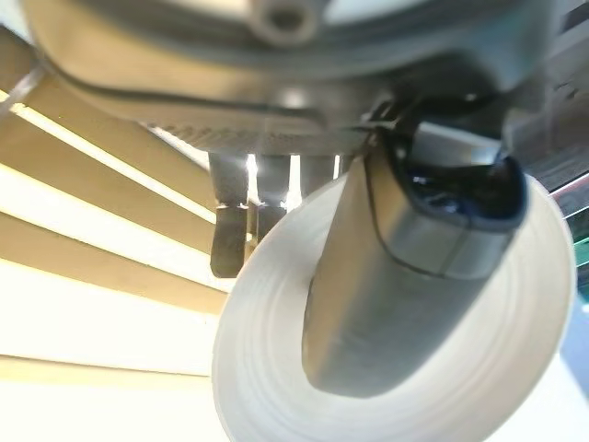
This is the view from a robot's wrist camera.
Report the depth difference of pixel [347, 393] with respect to pixel [368, 129].
[A] 0.063 metres
[B] 0.035 metres
[B] 0.035 metres
Checking: how far is pixel [558, 230] from my camera right now?
[A] 0.230 metres
[B] 0.127 metres
[B] 0.127 metres
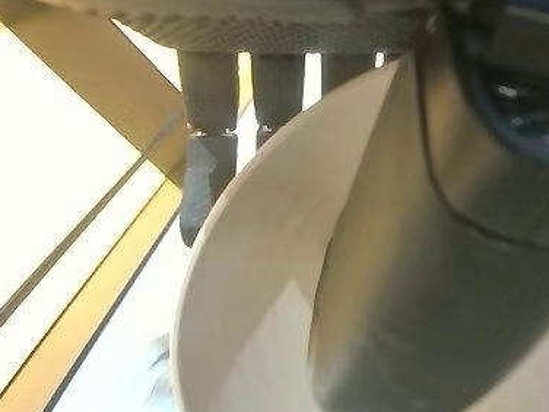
Report the depth difference of pixel [281, 158] with respect to pixel [394, 110].
[A] 0.034 metres
[B] 0.017 metres
[C] 0.024 metres
[D] 0.048 metres
[A] 0.034 metres
Checking: how far is pixel [505, 329] from my camera right now?
[A] 0.008 metres
[B] 0.030 metres
[C] 0.060 metres
[D] 0.015 metres
[C] 0.060 metres
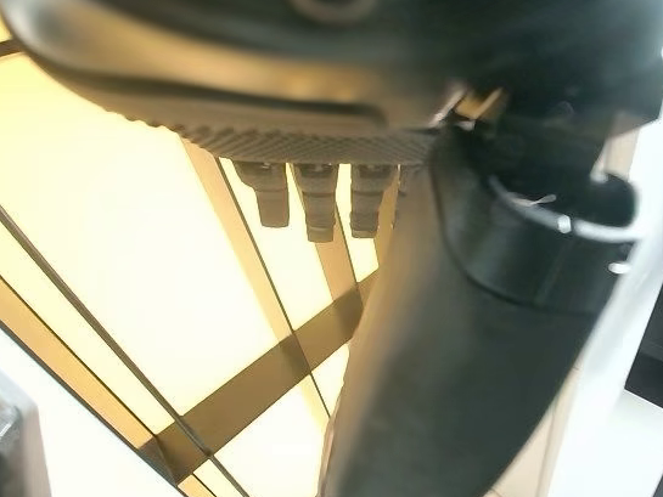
Report the depth difference of pixel [162, 227] with respect to pixel [579, 79].
[A] 0.531 metres
[B] 0.263 metres
[A] 0.531 metres
Checking: how far is pixel [284, 92] from my camera right now?
[A] 0.041 metres
[B] 0.089 metres
[C] 0.061 metres
[D] 0.130 metres
[C] 0.061 metres
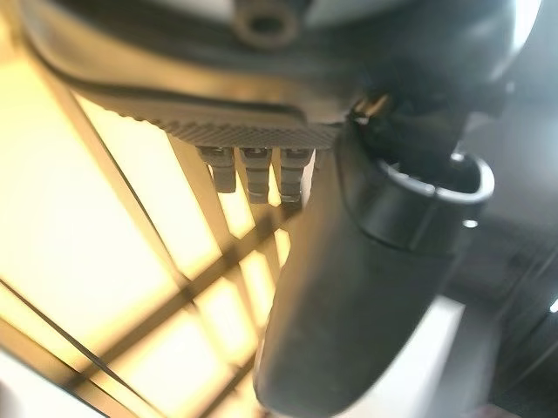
Report the depth difference of pixel [372, 332] with respect to pixel [430, 107].
0.025 metres
Checking: how far is pixel [432, 293] from my camera right now?
[A] 0.019 metres
[B] 0.063 metres
[C] 0.035 metres
[D] 0.010 metres
[B] 0.063 metres
